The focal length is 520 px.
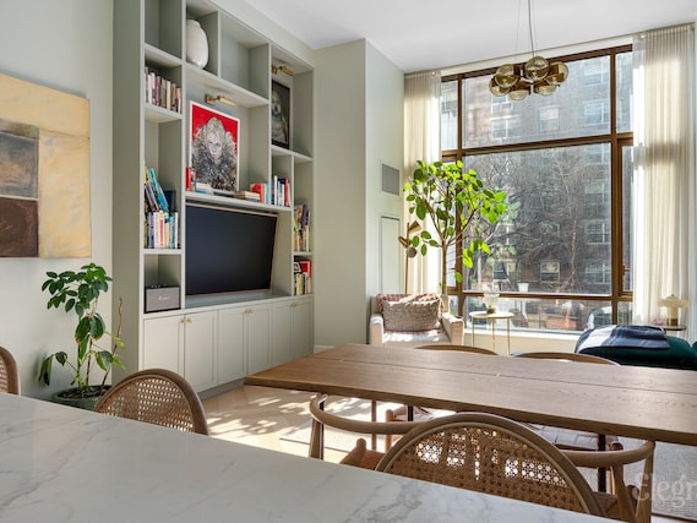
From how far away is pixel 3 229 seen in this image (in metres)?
3.05

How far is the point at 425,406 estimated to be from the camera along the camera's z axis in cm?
163

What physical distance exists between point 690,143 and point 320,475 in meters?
5.54

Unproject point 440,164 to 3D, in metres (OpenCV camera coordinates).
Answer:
(0.97, -1.02, 5.45)

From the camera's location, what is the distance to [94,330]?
3188 millimetres

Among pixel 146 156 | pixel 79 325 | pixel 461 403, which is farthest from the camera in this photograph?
pixel 146 156

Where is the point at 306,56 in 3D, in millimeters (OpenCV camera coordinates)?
(-439, -2167, 5519)

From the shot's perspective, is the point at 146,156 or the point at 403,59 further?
the point at 403,59

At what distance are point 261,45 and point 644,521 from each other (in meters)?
4.86

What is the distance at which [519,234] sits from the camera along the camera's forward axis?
5.80 meters

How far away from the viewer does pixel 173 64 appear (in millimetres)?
3987

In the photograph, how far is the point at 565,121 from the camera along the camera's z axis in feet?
18.4

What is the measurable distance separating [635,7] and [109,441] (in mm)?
5498

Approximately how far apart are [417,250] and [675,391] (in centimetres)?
432

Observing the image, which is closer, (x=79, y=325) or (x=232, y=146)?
(x=79, y=325)

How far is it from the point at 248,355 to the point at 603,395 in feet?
11.3

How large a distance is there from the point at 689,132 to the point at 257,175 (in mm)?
4145

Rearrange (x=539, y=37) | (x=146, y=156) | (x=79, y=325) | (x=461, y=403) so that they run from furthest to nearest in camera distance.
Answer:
(x=539, y=37), (x=146, y=156), (x=79, y=325), (x=461, y=403)

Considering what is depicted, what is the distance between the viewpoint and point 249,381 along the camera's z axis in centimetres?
194

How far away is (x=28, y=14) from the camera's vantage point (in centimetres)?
323

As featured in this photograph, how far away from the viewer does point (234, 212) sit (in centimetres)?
468

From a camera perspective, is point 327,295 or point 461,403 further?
point 327,295

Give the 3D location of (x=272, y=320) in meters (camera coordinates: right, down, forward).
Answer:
(-0.72, 0.56, 4.93)
